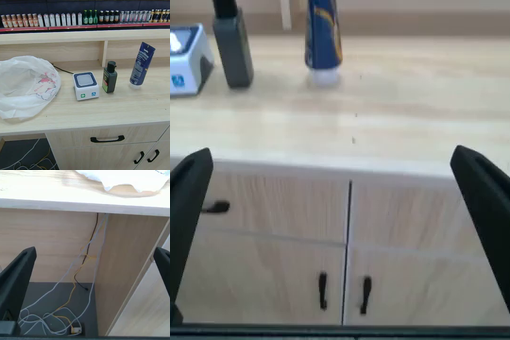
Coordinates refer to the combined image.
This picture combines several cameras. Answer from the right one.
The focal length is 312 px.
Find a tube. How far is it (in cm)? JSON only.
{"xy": [322, 38], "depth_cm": 40.9}
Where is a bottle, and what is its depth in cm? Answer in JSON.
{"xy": [232, 52], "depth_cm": 44.2}
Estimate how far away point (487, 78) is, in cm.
46.5
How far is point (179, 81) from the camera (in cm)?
46.1
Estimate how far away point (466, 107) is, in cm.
42.2
